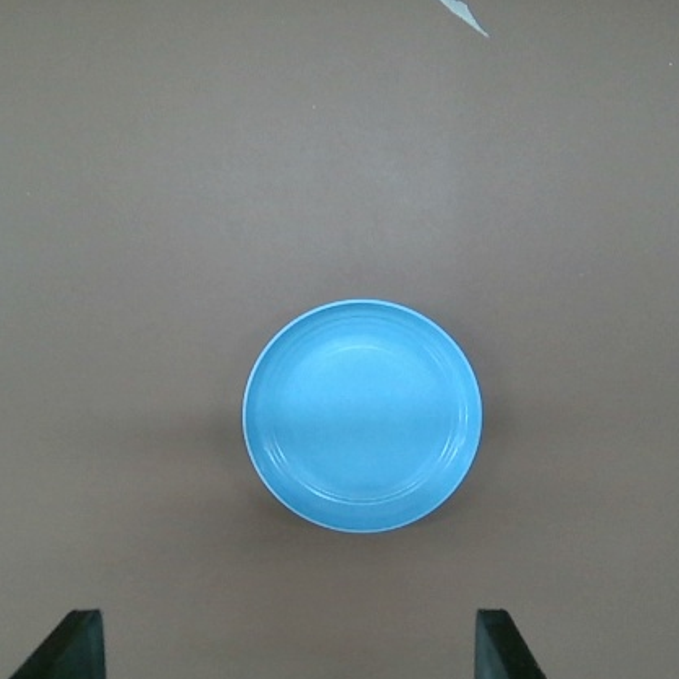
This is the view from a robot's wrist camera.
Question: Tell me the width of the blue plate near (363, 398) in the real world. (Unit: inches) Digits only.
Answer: 7.7

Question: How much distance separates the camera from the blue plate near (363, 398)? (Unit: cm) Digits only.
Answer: 53.7

